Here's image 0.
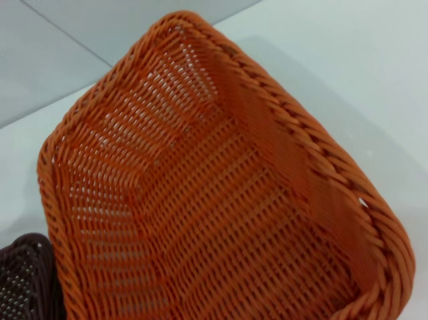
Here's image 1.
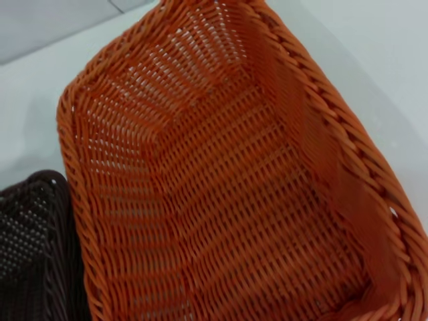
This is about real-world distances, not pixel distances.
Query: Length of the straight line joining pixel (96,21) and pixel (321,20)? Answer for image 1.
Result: 278 mm.
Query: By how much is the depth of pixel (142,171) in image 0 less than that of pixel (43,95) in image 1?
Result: 105 mm.
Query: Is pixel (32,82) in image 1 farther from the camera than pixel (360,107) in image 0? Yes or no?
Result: Yes.
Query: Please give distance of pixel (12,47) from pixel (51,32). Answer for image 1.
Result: 69 mm.
